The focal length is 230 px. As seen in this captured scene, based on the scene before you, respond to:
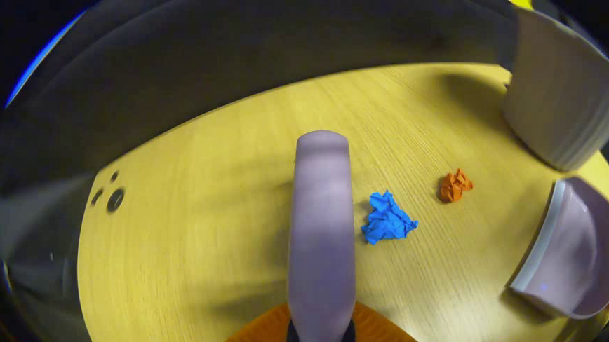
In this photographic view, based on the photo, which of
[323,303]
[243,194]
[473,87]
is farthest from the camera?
[473,87]

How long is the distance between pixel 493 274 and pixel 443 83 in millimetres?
350

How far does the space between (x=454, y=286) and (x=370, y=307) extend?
0.251ft

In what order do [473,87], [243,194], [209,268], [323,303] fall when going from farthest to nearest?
[473,87]
[243,194]
[209,268]
[323,303]

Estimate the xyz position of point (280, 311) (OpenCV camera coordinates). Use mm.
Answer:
(-15, 90, 104)

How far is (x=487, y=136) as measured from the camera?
0.225m

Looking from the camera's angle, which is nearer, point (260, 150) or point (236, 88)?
point (260, 150)

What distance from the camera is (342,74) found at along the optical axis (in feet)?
1.219

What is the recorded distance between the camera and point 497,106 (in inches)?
10.21

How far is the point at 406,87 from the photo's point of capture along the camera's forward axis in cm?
31.5

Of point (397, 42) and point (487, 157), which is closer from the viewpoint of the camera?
point (487, 157)

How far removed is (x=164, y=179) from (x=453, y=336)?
1.316 feet

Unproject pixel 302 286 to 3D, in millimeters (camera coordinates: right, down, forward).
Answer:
(-2, 62, 94)

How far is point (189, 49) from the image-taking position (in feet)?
0.829

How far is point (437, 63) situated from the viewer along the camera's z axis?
367 mm

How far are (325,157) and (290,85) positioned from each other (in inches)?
11.52

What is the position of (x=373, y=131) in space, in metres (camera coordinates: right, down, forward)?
(0.083, -0.057, 0.261)

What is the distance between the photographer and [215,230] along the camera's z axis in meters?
0.214

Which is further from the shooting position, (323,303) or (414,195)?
(414,195)

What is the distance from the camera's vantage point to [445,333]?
10.7 cm

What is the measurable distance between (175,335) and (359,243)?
8.74 inches

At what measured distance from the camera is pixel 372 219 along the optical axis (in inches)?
6.95

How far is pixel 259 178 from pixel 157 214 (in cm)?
15.2
